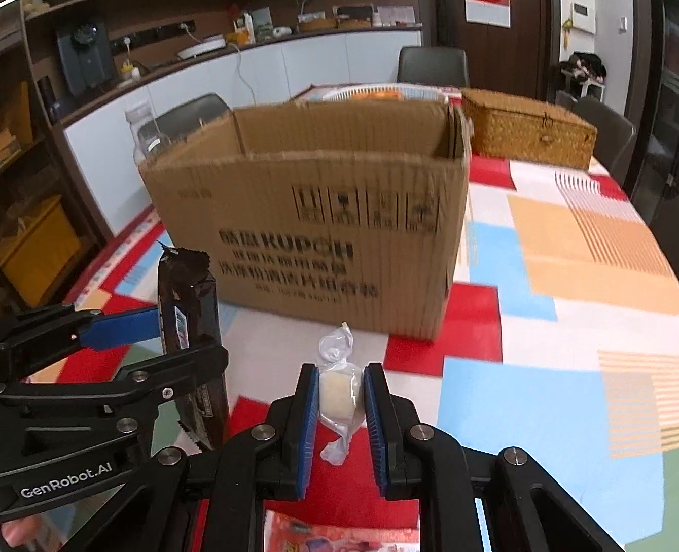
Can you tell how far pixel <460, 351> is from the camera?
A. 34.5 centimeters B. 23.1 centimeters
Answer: B. 23.1 centimeters
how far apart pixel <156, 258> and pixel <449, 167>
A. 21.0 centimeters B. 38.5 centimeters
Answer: B. 38.5 centimeters
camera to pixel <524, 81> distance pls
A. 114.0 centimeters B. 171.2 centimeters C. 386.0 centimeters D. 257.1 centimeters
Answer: B. 171.2 centimeters
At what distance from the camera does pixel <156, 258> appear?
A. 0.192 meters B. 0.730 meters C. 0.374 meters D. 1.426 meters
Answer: C. 0.374 meters
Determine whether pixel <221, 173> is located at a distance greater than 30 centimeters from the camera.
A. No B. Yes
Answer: A. No
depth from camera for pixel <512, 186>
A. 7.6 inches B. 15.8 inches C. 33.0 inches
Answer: B. 15.8 inches
